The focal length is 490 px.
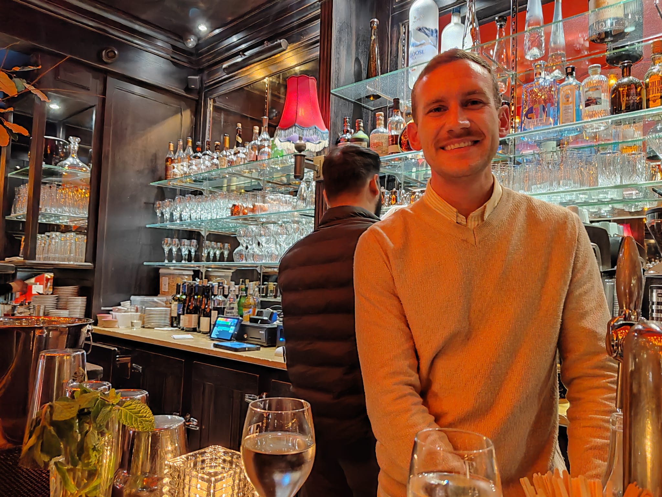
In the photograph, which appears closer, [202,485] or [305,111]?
[202,485]

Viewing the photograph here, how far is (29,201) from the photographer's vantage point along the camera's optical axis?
3793 millimetres

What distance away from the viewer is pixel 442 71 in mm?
1253

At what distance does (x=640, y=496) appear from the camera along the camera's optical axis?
0.38 metres

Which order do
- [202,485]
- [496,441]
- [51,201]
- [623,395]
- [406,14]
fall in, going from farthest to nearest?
[51,201]
[406,14]
[496,441]
[202,485]
[623,395]

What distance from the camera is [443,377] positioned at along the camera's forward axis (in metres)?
1.18

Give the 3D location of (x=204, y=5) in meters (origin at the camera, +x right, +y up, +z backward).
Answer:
(-1.03, 1.97, -4.02)

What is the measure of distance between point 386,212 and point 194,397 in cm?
164

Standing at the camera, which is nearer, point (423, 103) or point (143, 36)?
point (423, 103)

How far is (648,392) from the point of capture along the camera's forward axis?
1.23 feet

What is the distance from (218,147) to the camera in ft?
13.8

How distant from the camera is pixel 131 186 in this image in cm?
436

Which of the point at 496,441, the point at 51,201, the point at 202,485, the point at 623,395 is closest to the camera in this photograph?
the point at 623,395

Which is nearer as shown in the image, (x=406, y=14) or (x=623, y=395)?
(x=623, y=395)

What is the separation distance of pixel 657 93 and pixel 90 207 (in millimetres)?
3973

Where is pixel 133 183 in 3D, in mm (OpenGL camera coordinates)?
(-1743, 570, -4371)

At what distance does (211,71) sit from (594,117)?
3.47m

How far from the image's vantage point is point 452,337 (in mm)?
1182

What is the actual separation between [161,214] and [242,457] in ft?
13.8

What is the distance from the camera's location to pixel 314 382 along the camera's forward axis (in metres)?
1.76

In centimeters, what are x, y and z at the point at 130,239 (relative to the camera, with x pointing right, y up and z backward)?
(-177, 8, -437)

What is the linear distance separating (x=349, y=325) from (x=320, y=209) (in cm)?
147

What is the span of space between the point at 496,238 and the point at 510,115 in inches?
55.1
